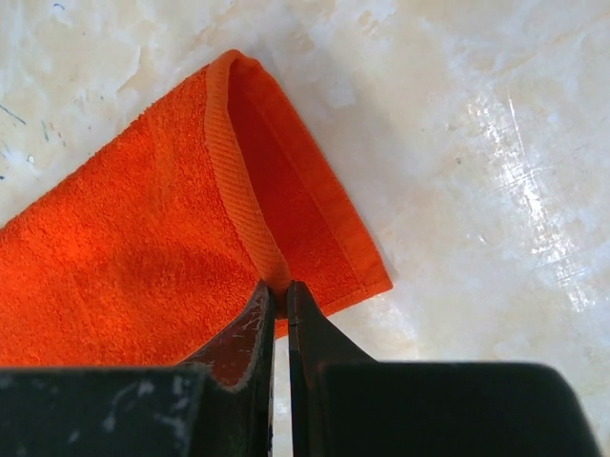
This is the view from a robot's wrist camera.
Q1. Guess how far the surface at (490,338) is from the lens. Report lengths in centimeters.
A1. 19.3 centimeters

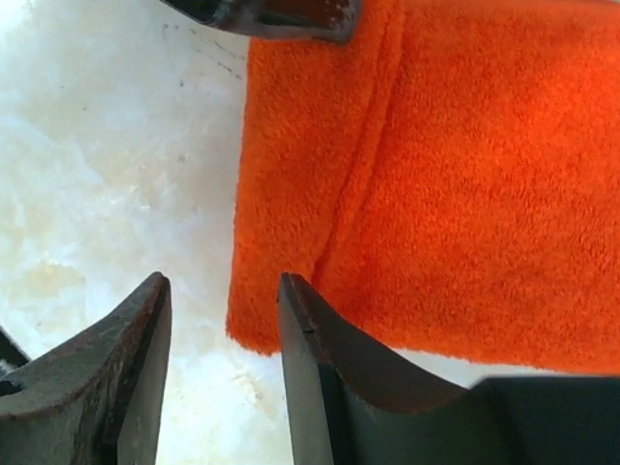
Q2. Guess how far the surface at (421,339) is from the lens. Report lengths in centimeters.
A2. 20.7 centimeters

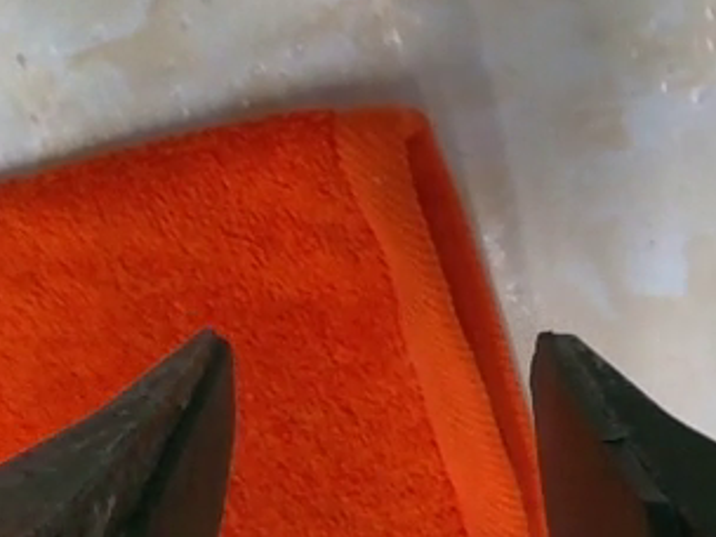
Q3. Guess how far the surface at (401,531) is from the lens. Report lengths in centimeters.
A3. 21.3 centimeters

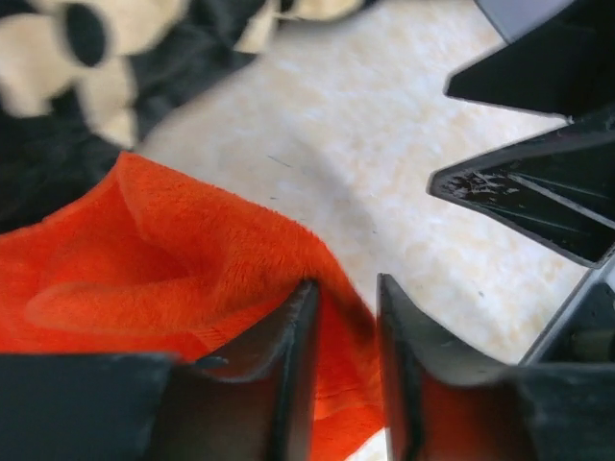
Q4. Guess how far the surface at (343,372) is from the lens. Report lengths in centimeters.
A4. 14.9 centimeters

